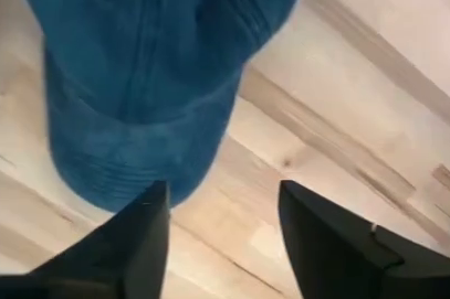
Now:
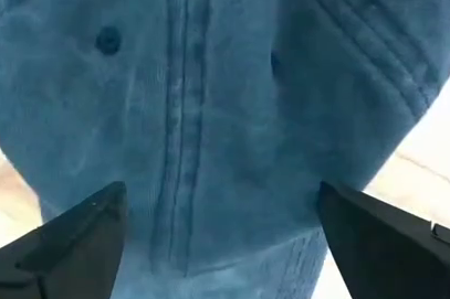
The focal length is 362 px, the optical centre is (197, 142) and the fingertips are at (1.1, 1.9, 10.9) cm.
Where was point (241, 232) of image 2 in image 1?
[172, 100]
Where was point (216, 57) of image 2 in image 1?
[167, 6]
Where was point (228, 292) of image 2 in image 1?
[162, 139]
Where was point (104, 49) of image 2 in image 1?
out of view
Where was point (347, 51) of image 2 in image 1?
[230, 10]
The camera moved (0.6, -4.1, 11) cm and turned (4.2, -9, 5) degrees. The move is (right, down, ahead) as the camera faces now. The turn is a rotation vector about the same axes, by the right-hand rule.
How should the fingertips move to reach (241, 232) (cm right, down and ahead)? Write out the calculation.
Match in image 1: (172, 100)
Lens distortion: small
Without the rotation = (172, 100) rotated by (-4.2, 9, -5) degrees = (227, 127)
Disparity in y = 127 − 232 = -105 px
Pixels from centre = 127 − 142 = -15 px
Depth = (focal length × move down − pixels from centre × move ahead) / disparity = (362 × (-4.1) − (-15) × 11) / (-105) = (-1484.2 − (-165)) / (-105) = -1319.2 / (-105) = 12.6 cm
Right of the camera = (x − centre x) × depth / focal length = (241 − 197) × 12.6 / 362 = 1.5 cm
Down from the camera = (y − centre y) × depth / focal length = (232 − 142) × 12.6 / 362 = 3.1 cm
From the fingertips = (right, down, depth) − fingertips = (1.5, 3.1, 12.6) − (1.1, 1.9, 10.9) = (0.4, 1.2, 1.7) cm
Between the fingers? no
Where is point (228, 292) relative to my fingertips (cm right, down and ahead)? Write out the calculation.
Match in image 1: (162, 139)
Lens distortion: small
Without the rotation = (162, 139) rotated by (-4.2, 9, -5) degrees = (220, 166)
Disparity in y = 166 − 292 = -126 px
Pixels from centre = 166 − 142 = 24 px
Depth = (focal length × move down − pixels from centre × move ahead) / disparity = (362 × (-4.1) − 24 × 11) / (-126) = (-1484.2 − 264) / (-126) = -1748.2 / (-126) = 13.9 cm
Right of the camera = (x − centre x) × depth / focal length = (228 − 197) × 13.9 / 362 = 1.2 cm
Down from the camera = (y − centre y) × depth / focal length = (292 − 142) × 13.9 / 362 = 5.8 cm
From the fingertips = (right, down, depth) − fingertips = (1.2, 5.8, 13.9) − (1.1, 1.9, 10.9) = (0.1, 3.9, 3.0) cm
Between the fingers? no
